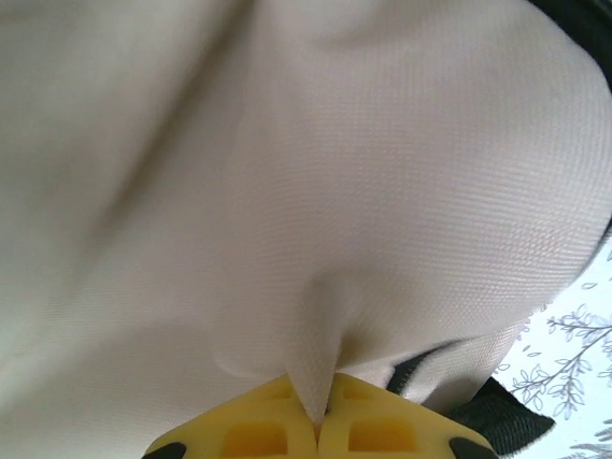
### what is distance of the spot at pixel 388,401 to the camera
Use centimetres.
7.5 cm

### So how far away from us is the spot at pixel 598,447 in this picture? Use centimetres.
18.6 cm

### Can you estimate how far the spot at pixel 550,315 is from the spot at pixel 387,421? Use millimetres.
144 mm

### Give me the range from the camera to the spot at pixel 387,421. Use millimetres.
70 mm

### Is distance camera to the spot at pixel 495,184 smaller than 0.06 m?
No

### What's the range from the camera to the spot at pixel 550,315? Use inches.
7.1 in

